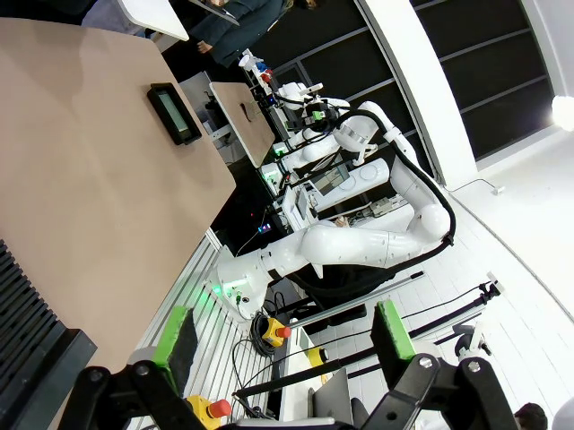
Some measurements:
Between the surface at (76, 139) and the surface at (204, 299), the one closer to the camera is the surface at (76, 139).
